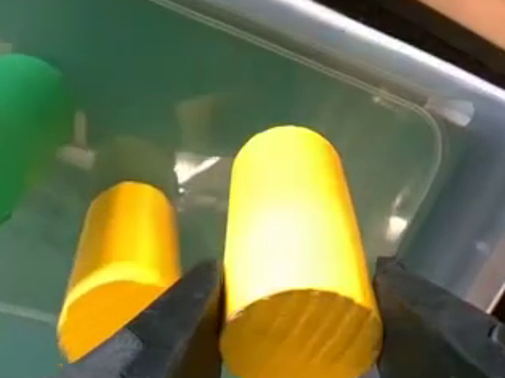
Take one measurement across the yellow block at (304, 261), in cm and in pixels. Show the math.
True size ≈ 2.7 cm
Edges: (223, 259), (365, 264)
Size in pixels = √((365 − 223)² + (264 − 259)²) = 142 px
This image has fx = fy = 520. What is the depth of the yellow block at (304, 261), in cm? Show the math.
Depth = focal length × true size / size in pixels = 520 × 2.7 / 142 = 9.9 cm
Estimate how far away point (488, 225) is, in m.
0.20
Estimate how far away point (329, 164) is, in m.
0.12
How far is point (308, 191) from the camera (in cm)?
10.7
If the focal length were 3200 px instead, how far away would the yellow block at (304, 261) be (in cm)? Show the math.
Depth = focal length × true size / size in pixels = 3200 × 2.7 / 142 = 60.8 cm
